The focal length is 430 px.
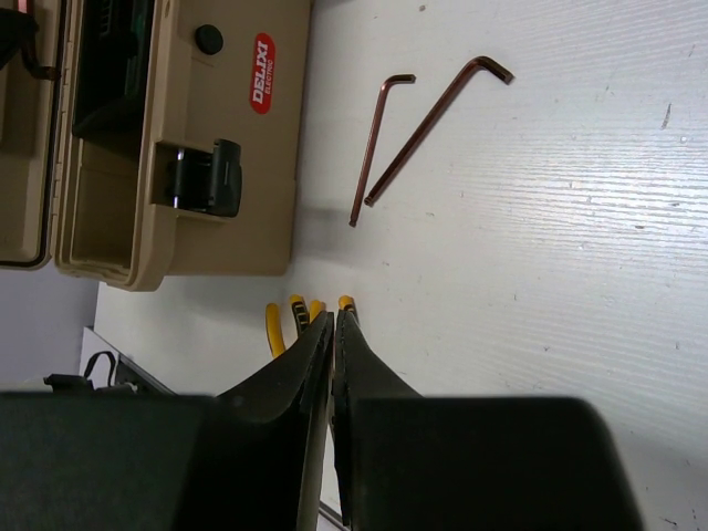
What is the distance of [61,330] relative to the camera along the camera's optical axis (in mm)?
875

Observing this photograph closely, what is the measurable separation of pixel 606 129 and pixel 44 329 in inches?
39.02

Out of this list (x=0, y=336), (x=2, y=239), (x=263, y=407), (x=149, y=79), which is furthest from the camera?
(x=0, y=336)

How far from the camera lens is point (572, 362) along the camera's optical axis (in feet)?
0.950

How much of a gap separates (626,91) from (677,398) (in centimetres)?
19.4

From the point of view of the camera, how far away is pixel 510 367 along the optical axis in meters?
0.317

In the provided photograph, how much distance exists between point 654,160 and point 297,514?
0.295 m

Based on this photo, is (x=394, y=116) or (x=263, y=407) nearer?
(x=263, y=407)

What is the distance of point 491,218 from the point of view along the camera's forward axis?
33.3cm

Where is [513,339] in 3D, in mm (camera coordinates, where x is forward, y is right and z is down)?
(316, 117, 49)

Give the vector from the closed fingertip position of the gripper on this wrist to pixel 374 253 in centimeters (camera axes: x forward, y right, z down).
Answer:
(25.8, 2.5, -3.4)

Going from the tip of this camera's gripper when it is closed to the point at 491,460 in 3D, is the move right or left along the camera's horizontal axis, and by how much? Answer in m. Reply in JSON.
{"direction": "right", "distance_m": 0.016}

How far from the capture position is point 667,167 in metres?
0.261

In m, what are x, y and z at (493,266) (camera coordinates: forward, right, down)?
(0.329, 0.106, -0.005)

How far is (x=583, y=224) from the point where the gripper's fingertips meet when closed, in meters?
0.219

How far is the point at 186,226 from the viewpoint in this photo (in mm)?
367

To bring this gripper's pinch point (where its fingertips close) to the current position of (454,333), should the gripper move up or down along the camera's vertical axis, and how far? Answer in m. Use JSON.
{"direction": "down", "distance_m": 0.033}

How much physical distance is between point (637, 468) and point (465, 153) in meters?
0.249

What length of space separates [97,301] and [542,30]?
0.901 m

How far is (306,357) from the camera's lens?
100 millimetres

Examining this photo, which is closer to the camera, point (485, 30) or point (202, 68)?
point (485, 30)

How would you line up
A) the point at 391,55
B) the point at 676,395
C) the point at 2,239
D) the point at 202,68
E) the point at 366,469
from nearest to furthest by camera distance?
the point at 366,469 < the point at 676,395 < the point at 202,68 < the point at 391,55 < the point at 2,239

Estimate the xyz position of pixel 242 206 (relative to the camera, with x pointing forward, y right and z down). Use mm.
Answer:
(417, -107, -63)

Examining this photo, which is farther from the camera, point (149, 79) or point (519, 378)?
point (149, 79)

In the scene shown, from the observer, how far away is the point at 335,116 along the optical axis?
45.0cm

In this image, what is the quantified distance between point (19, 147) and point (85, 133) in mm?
88

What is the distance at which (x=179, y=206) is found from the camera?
35.1 cm
